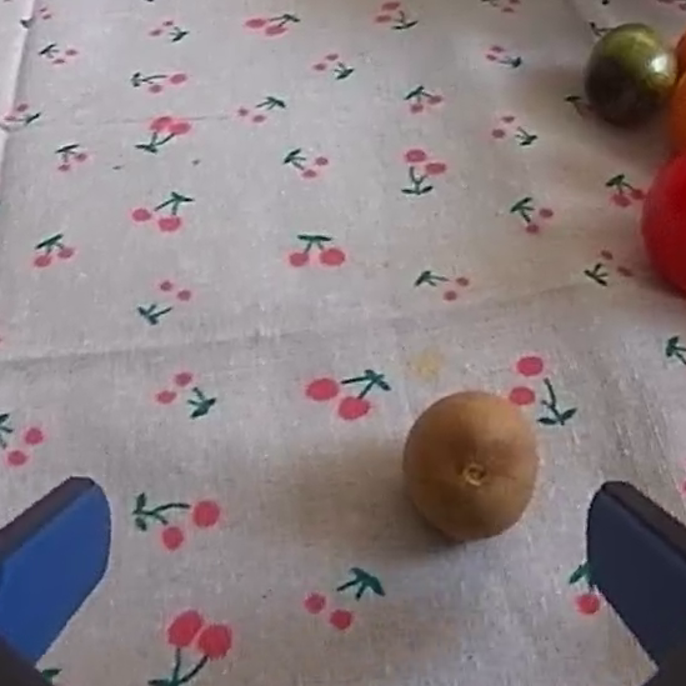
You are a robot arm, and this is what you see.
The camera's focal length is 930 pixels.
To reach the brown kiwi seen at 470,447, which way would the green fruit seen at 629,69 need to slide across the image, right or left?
left
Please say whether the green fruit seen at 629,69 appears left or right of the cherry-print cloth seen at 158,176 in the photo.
right
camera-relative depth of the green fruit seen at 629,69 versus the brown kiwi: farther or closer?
farther
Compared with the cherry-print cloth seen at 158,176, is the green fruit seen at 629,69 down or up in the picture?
up
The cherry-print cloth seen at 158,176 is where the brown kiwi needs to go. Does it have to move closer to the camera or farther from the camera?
farther
